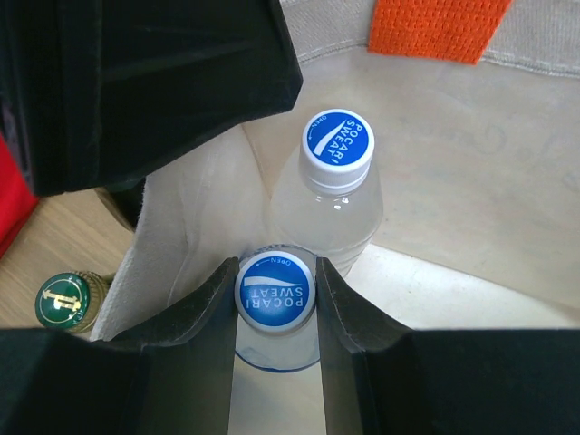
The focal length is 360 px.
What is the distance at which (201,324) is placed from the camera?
8.3 cm

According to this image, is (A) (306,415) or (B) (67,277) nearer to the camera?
(B) (67,277)

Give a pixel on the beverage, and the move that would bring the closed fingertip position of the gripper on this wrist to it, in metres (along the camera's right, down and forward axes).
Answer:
[276,295], offset (0.001, 0.006, -0.028)

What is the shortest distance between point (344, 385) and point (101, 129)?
0.211 feet

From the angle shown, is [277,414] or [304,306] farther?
[277,414]

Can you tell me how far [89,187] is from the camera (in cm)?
6.7

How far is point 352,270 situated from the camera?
0.33 metres

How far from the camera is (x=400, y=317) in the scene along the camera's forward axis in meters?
0.32

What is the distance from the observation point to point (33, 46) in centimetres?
4.6

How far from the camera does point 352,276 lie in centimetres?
33.3

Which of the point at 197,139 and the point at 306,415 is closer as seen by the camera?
the point at 197,139

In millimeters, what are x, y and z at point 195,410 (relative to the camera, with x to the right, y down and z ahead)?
(-22, 42, 78)

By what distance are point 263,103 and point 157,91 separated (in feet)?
0.13

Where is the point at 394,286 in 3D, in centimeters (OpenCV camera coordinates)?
(9.5, 6.3, 33.0)

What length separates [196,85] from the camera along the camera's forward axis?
0.277 feet

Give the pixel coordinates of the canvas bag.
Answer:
[507,181]

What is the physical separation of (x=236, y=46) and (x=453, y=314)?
312 mm

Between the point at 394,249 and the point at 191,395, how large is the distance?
0.928 feet

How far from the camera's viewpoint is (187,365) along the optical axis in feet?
0.24
